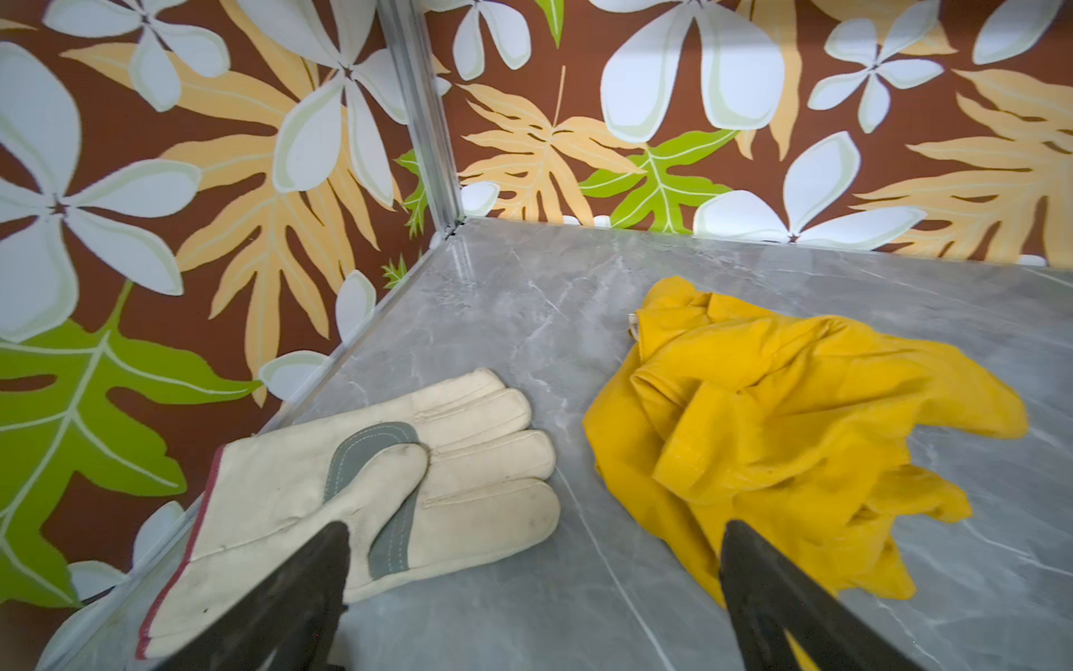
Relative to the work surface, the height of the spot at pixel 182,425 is 20 mm.
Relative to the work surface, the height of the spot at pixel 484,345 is 0 mm.
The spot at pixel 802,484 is 62 mm above the work surface.
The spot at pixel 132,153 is 189 mm above the work surface.
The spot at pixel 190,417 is 21 mm above the work surface.
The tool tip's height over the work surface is 152 mm.
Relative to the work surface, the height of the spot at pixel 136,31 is 244 mm.
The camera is 253 mm above the work surface.
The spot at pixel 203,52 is 228 mm above the work surface.
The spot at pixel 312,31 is 225 mm above the work surface.
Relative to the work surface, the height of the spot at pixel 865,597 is 0 mm.
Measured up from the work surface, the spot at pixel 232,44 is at 228 mm.
